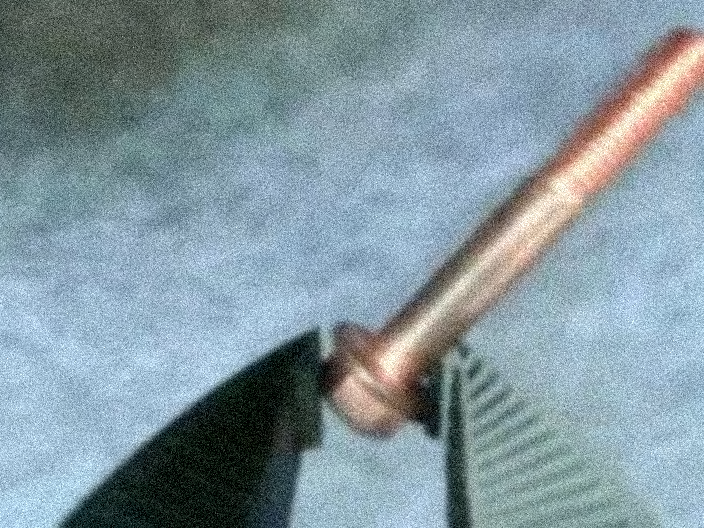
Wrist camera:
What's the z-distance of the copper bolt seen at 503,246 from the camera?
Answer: Approximately 11 centimeters.
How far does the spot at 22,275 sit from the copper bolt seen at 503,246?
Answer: Approximately 8 centimeters.
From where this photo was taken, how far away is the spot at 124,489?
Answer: Approximately 9 centimeters.
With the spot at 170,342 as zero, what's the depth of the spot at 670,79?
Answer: Approximately -4 centimeters.
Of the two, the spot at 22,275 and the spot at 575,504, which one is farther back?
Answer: The spot at 22,275.
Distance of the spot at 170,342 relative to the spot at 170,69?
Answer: Approximately 5 centimeters.
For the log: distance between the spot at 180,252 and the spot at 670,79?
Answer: Approximately 8 centimeters.
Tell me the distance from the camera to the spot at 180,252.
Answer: Approximately 13 centimeters.
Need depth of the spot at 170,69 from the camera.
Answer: Approximately 11 centimeters.
